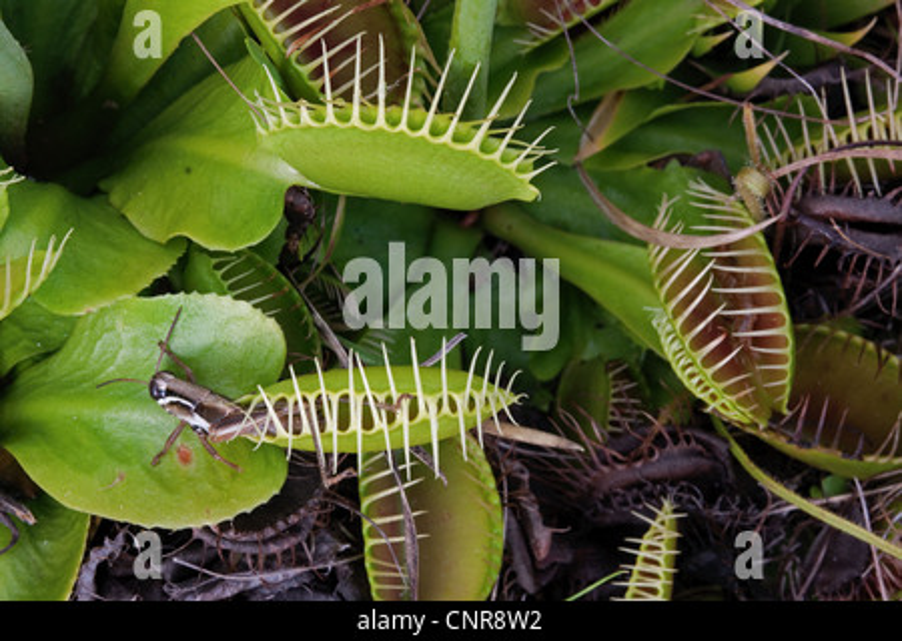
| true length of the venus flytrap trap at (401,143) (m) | 0.026 |
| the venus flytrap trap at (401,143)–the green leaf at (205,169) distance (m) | 0.025 |
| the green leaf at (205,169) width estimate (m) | 0.019 |
